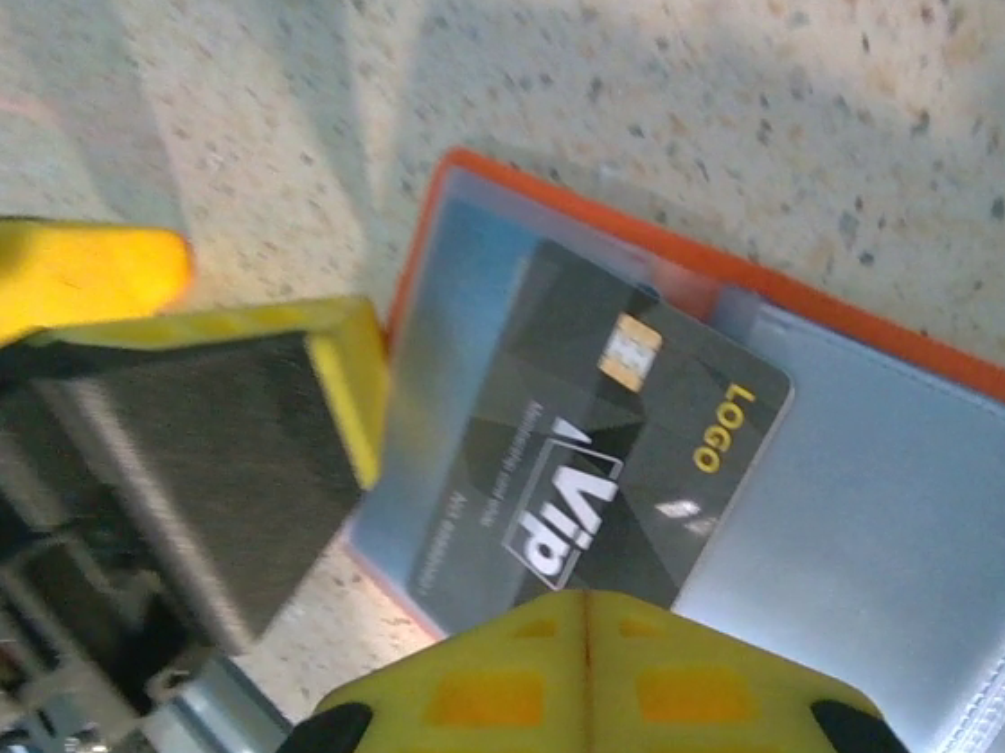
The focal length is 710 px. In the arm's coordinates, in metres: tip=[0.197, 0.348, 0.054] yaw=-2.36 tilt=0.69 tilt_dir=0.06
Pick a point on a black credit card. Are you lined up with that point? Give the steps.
Black credit card: pixel (621, 423)
Going straight down, the gripper lands at: (684, 566)
Error right in the image ≈ -0.011 m
Error up in the image ≈ 0.024 m
Image right, in the arm's axes = (cos(yaw), sin(yaw)) = (cos(-2.36), sin(-2.36)) = (-0.710, -0.704)
Image up, in the arm's axes = (-sin(yaw), cos(yaw)) = (0.704, -0.710)
Move = error right · image right + error up · image up = -0.011 · (-0.710, -0.704) + 0.024 · (0.704, -0.710) = (0.025, -0.009) m
Goal = tip + move = (0.197, 0.348) + (0.025, -0.009) = (0.222, 0.339) m
Distance to move = √(0.025² + (-0.009)²) = 0.027 m
Lined up (within 0.02 m)? 0.027 ≥ 0.02, so no
